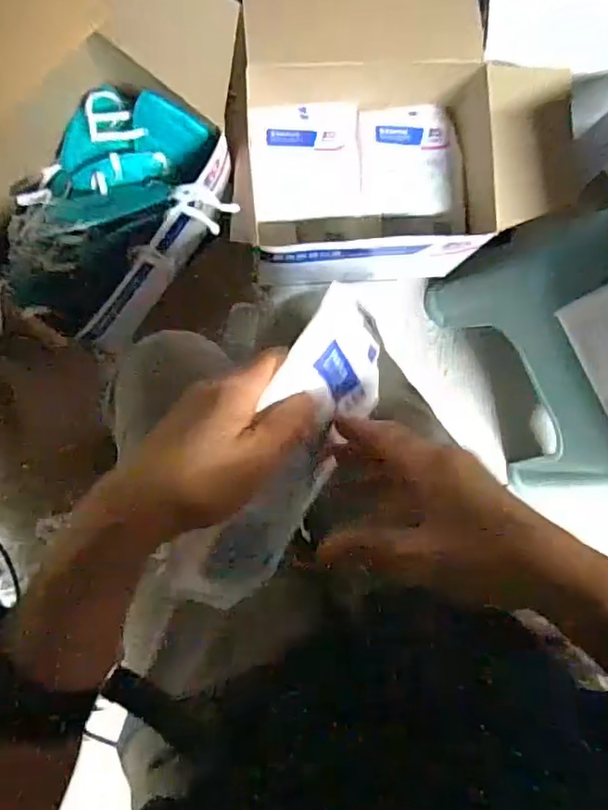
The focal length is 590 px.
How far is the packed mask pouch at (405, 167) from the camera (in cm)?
71.5
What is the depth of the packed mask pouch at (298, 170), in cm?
70.3
